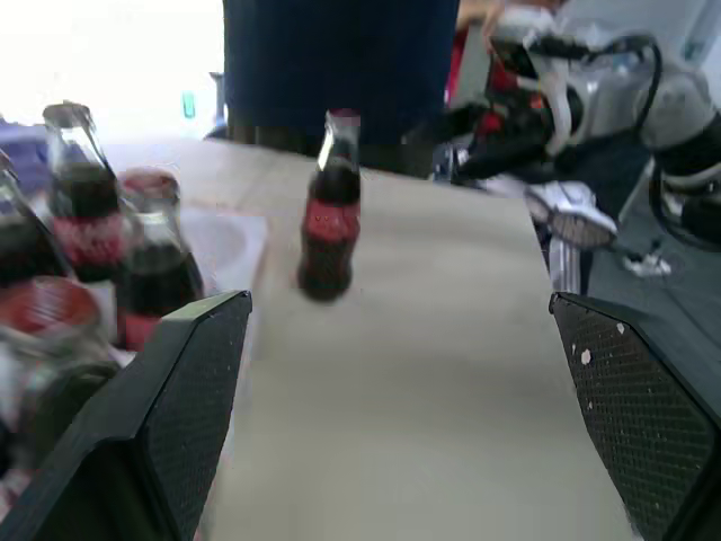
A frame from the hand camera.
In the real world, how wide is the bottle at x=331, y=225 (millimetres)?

I'd say 45mm.

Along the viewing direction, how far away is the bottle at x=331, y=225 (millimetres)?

Close to 385mm.

